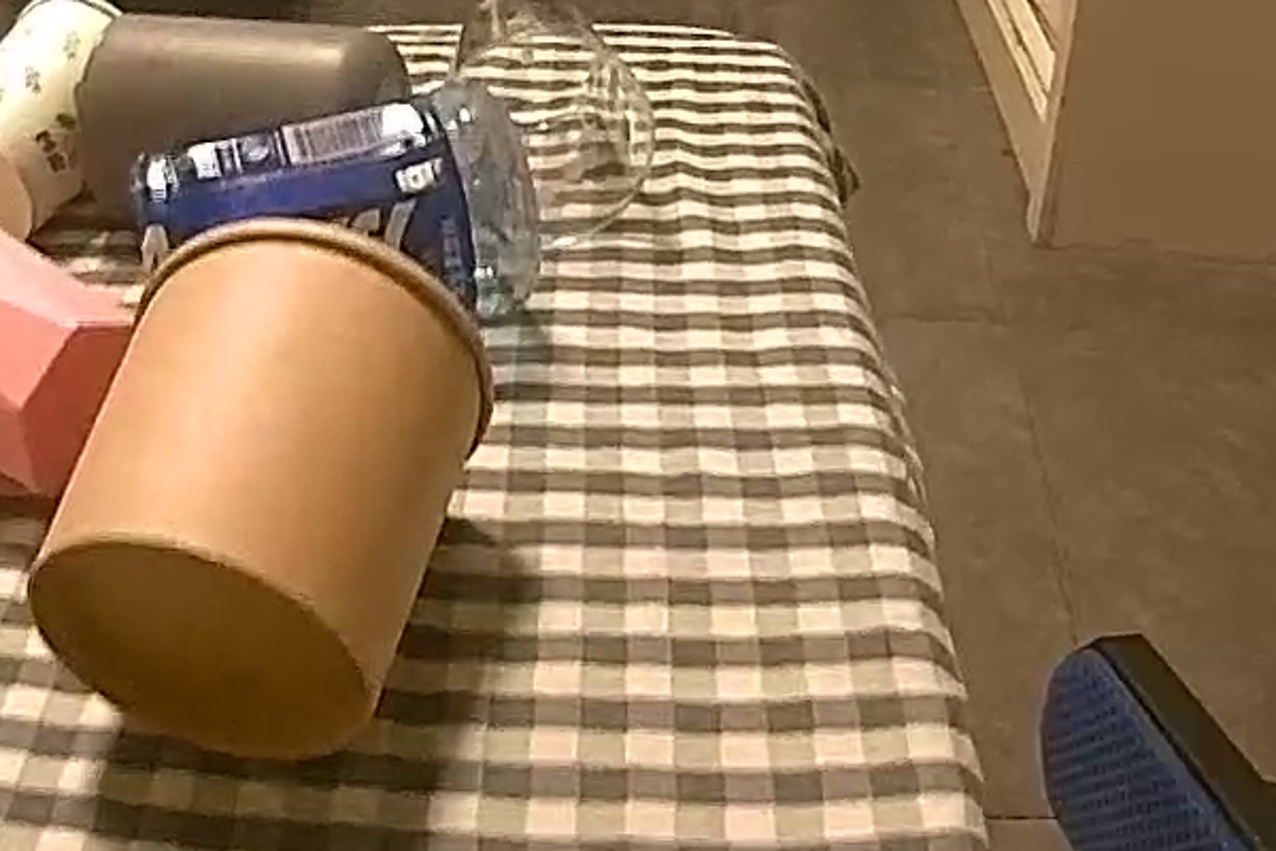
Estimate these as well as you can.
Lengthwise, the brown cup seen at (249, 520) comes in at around 11.6 centimeters.
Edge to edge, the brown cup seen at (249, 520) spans 7.2 centimeters.
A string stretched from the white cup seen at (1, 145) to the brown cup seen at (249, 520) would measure 24.0 centimeters.
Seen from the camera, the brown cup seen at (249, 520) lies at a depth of 23.2 centimeters.
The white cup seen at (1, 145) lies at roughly 42.0 centimeters from the camera.
